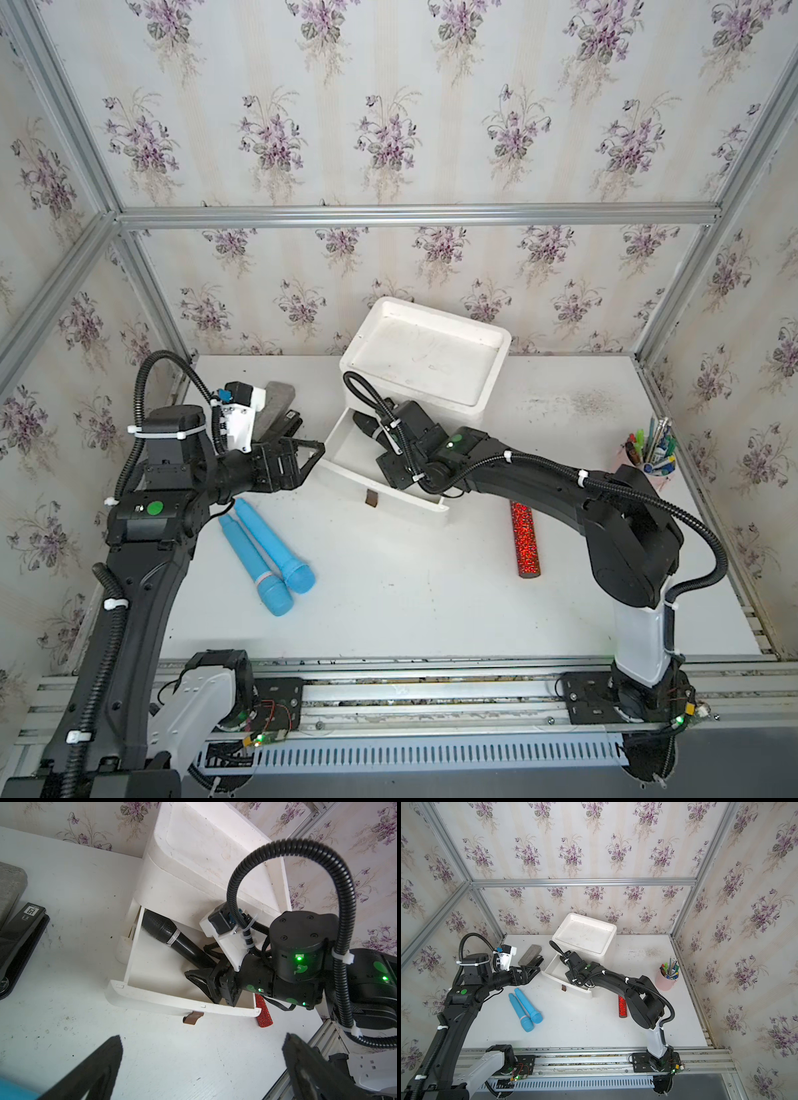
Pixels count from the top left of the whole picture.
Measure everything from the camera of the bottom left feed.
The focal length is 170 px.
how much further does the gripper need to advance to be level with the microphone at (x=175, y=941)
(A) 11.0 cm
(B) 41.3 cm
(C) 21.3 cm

(C)

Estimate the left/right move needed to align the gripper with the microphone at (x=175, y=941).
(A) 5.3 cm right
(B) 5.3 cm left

(B)

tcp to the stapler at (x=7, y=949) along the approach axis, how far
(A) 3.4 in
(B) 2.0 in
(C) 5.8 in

(C)

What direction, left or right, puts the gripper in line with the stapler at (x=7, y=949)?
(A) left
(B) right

(A)

